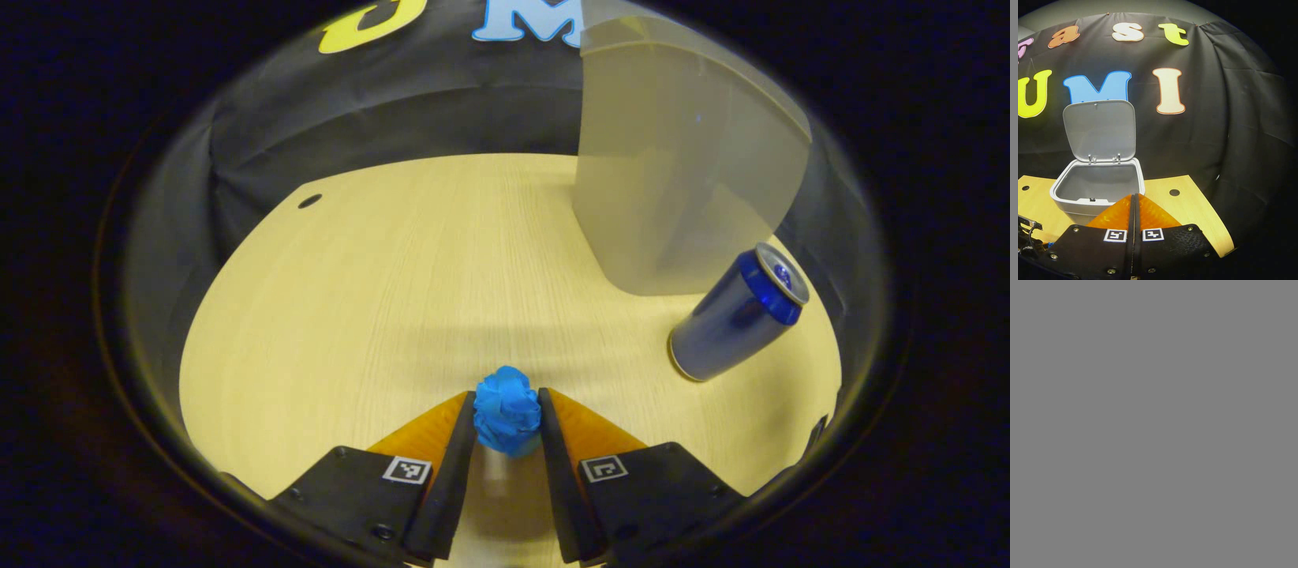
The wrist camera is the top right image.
The camera is separated from the surface at [1080, 99] by 493 millimeters.
Seen from the camera, the surface at [1058, 101] lies at a depth of 449 millimeters.
Relative to the camera, the surface at [1038, 108] sits at a depth of 397 millimeters.
Between the surface at [1216, 94] and the surface at [1131, 160], the one lying at greater depth is the surface at [1216, 94].
Looking through the camera, the surface at [1181, 105] is about 666 millimeters away.
The camera's distance to the surface at [1159, 131] comes out to 673 millimeters.
